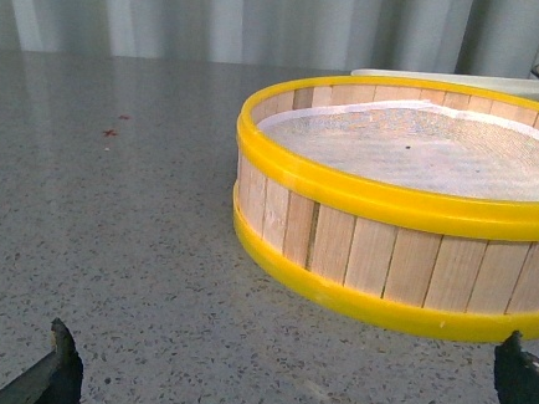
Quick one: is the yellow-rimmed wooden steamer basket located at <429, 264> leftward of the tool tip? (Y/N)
N.
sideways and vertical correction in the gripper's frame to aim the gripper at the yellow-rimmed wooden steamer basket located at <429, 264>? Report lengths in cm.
Right: 7.1 cm / down: 3.7 cm.
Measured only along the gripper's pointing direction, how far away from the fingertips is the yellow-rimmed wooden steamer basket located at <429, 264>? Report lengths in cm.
10.0 cm.
